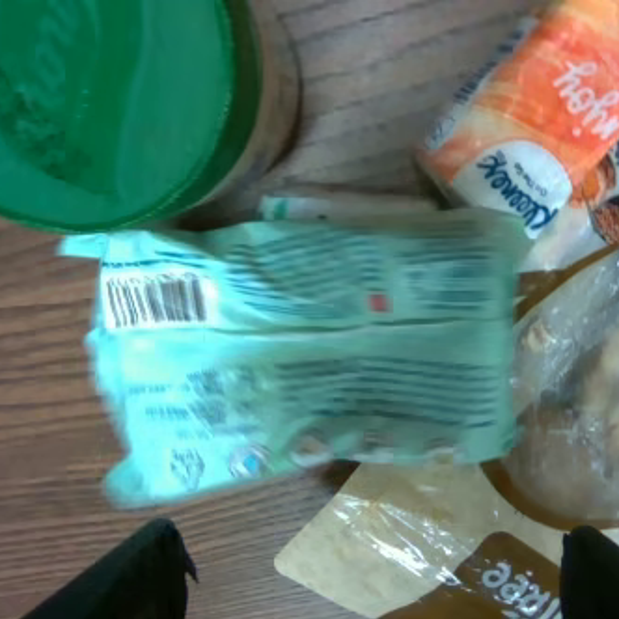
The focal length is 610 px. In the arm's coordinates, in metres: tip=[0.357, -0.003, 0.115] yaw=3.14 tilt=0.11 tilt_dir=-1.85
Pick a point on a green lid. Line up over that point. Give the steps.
Green lid: at (71, 103)
Where the gripper would land: (381, 398)
Error right in the picture: about -0.057 m
Error up in the picture: about 0.068 m
Picture right, in the arm's axes = (cos(yaw), sin(yaw)) = (cos(3.14), sin(3.14)) = (-1.000, 0.002)
Picture up, in the arm's axes = (-sin(yaw), cos(yaw)) = (-0.002, -1.000)
Move = error right * picture right + error up * picture up = -0.057 * (-1.000, 0.002) + 0.068 * (-0.002, -1.000) = (0.057, -0.068) m
New position = tip + move = (0.357, -0.003) + (0.057, -0.068) = (0.414, -0.071) m
Distance to move = sqrt(0.057^2 + (-0.068)^2) = 0.089 m
Lined up to begin with (within 0.02 m)? 0.089 >= 0.02, so no
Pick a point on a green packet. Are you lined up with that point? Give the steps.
Green packet: at (301, 342)
Where the gripper would land: (381, 398)
Error right in the picture: about -0.020 m
Error up in the picture: about 0.014 m
Picture right, in the arm's axes = (cos(yaw), sin(yaw)) = (cos(3.14), sin(3.14)) = (-1.000, 0.002)
Picture up, in the arm's axes = (-sin(yaw), cos(yaw)) = (-0.002, -1.000)
Move = error right * picture right + error up * picture up = -0.020 * (-1.000, 0.002) + 0.014 * (-0.002, -1.000) = (0.020, -0.014) m
New position = tip + move = (0.357, -0.003) + (0.020, -0.014) = (0.377, -0.017) m
Distance to move = sqrt(0.020^2 + (-0.014)^2) = 0.024 m
Lined up (within 0.02 m)? 0.024 >= 0.02, so no
